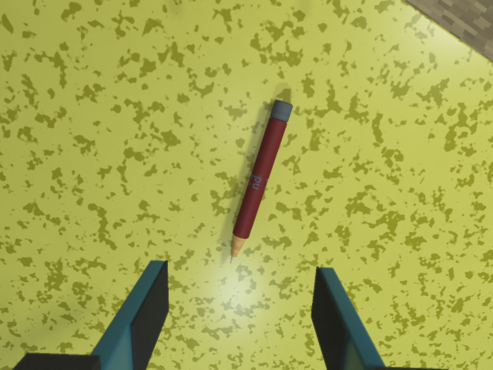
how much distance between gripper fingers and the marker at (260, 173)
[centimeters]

10.9

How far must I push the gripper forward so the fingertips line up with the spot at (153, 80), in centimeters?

11.6

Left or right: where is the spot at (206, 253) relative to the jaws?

left

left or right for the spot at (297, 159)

right

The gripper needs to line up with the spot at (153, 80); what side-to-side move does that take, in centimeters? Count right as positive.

-6.3

